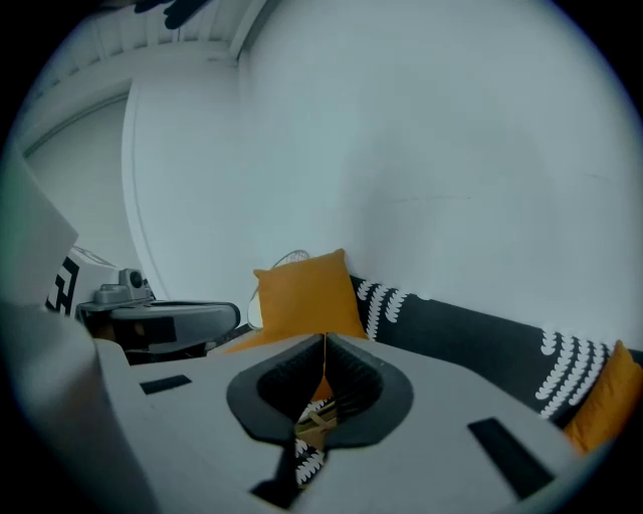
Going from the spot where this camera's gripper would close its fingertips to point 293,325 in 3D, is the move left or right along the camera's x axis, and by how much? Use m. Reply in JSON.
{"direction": "left", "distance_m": 0.089}

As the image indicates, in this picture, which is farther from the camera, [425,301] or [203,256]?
[203,256]

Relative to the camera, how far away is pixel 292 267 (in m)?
0.563

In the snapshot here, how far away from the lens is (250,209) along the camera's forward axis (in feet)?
4.431

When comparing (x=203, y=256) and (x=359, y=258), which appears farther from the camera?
(x=203, y=256)

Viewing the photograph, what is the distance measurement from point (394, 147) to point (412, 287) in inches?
18.49

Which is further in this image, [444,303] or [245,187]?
[245,187]

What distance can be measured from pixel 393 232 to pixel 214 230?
1.417m

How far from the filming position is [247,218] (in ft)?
4.436

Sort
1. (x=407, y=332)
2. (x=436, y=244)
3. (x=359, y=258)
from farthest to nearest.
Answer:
(x=359, y=258) → (x=407, y=332) → (x=436, y=244)

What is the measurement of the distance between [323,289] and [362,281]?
0.188 meters

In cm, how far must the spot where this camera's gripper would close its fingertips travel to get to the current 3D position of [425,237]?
45.1

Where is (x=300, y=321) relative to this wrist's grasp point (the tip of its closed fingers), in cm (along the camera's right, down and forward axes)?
(-6.6, 15.9, 37.2)

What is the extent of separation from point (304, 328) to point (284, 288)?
0.154 meters

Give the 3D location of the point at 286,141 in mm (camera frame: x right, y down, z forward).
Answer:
(-223, -722, 794)

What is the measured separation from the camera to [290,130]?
0.734 m

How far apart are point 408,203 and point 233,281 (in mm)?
1538

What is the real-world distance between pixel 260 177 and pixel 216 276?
1.004 m

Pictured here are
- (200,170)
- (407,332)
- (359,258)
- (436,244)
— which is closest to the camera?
(436,244)

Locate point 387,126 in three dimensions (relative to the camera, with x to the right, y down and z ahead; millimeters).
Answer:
(210, -427, 384)

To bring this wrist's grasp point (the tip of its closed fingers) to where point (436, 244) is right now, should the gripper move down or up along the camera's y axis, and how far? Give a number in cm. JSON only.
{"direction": "up", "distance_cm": 9.2}

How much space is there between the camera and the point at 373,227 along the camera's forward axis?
1.795 feet

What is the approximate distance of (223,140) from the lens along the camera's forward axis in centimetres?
105.4

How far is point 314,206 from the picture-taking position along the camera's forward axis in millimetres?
781

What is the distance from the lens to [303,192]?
815 millimetres

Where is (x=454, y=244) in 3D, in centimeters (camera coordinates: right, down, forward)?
(36.5, -3.7, 34.4)

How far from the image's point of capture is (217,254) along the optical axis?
124.6cm
